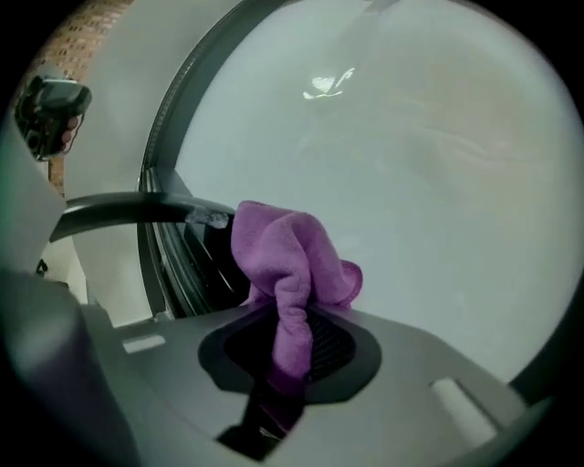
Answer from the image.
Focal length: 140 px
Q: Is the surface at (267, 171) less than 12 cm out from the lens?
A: No
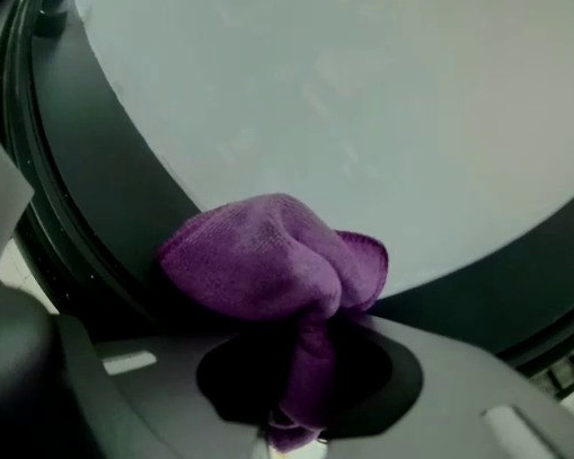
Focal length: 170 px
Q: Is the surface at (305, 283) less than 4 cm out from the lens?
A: No
